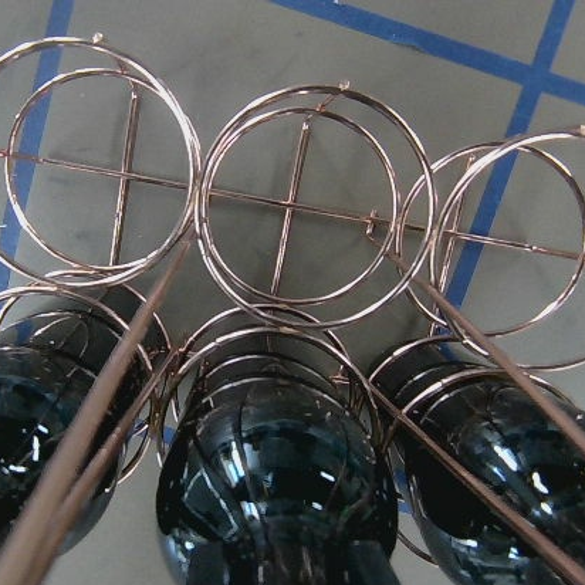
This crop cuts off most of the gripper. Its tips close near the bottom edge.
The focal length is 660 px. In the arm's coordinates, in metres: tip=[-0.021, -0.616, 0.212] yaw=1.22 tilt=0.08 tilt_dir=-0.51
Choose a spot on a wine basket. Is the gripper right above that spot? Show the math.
Wine basket: pixel (78, 141)
Spot straight below the gripper: (265, 381)
Offset right in the picture ≈ -0.096 m
Offset up in the picture ≈ 0.130 m
Picture right, in the arm's axes = (cos(yaw), sin(yaw)) = (cos(1.22), sin(1.22)) = (0.344, 0.939)
Picture up, in the arm's axes = (-sin(yaw), cos(yaw)) = (-0.939, 0.344)
Move = offset right × picture right + offset up × picture up = -0.096 × (0.344, 0.939) + 0.130 × (-0.939, 0.344) = (-0.155, -0.045) m
New position = tip + move = (-0.021, -0.616) + (-0.155, -0.045) = (-0.176, -0.661) m
Length of the move = √((-0.155)² + (-0.045)²) = 0.161 m
Lined up (within 0.02 m)? 0.161 ≥ 0.02, so no
